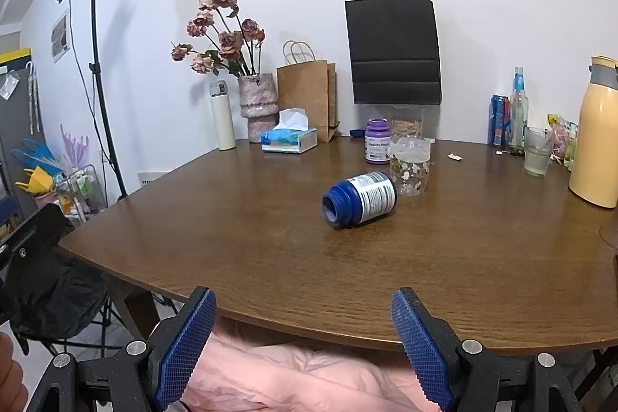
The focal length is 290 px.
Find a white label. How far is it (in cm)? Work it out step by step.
Location: (376, 197)
Opposite edges: (368, 174), (379, 215)
Span in pixels = sqrt((379 - 368)^2 + (215 - 174)^2) = 42 px
Real span ≈ 6.0 cm
Distance from the camera = focal length * real span / span in pixels = 290 * 6.0 / 42 = 41.4 cm
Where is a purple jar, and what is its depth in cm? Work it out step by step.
Location: (377, 140)
Opposite edges: (377, 118), (377, 164)
Span in pixels = 164 - 118 = 46 px
Real span ≈ 10.5 cm
Distance from the camera = focal length * real span / span in pixels = 290 * 10.5 / 46 = 66.2 cm
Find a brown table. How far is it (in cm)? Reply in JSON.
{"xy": [262, 241], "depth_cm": 38.7}
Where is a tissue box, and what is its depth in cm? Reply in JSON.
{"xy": [289, 139], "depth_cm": 77.0}
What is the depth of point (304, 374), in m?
0.252
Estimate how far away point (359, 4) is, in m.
0.645
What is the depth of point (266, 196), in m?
0.529
